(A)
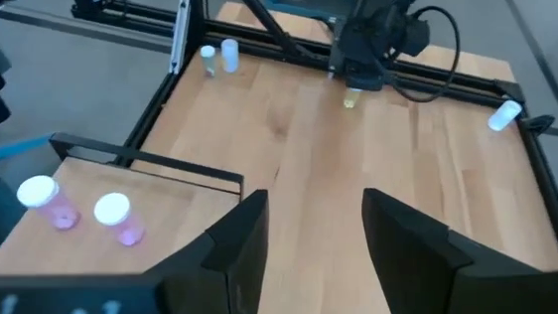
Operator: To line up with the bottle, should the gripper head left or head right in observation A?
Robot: left
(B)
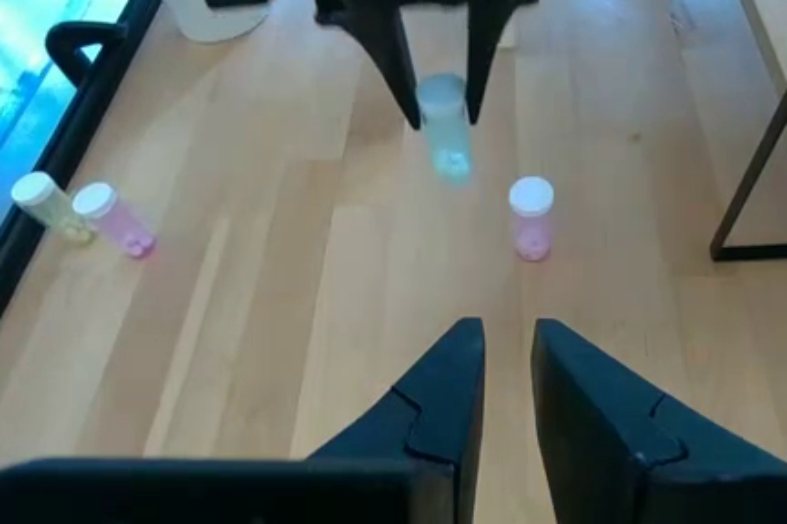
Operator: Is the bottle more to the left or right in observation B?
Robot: left
